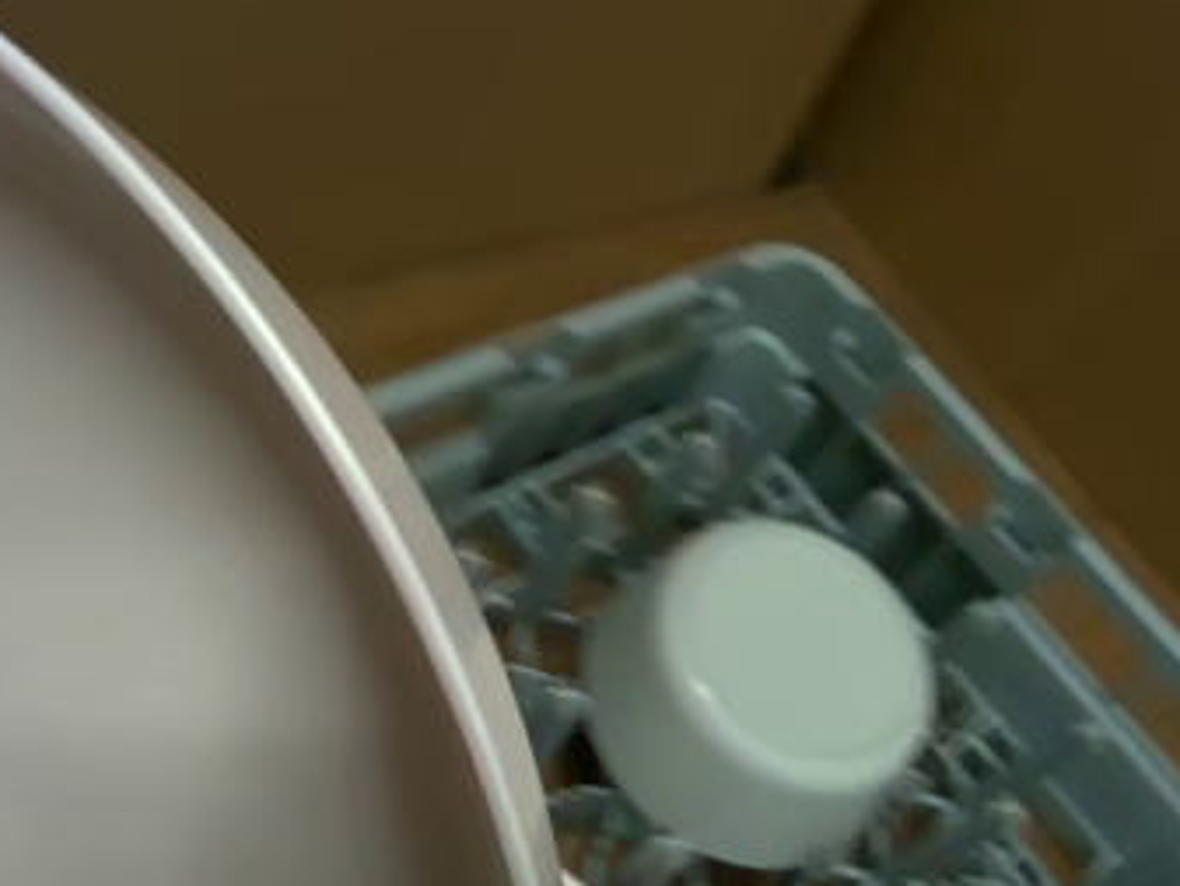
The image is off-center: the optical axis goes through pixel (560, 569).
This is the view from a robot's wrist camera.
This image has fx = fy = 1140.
x, y, z in inches of the upturned white cup relative to the camera (x right, y up, z backward)? (2.3, -1.4, -13.6)
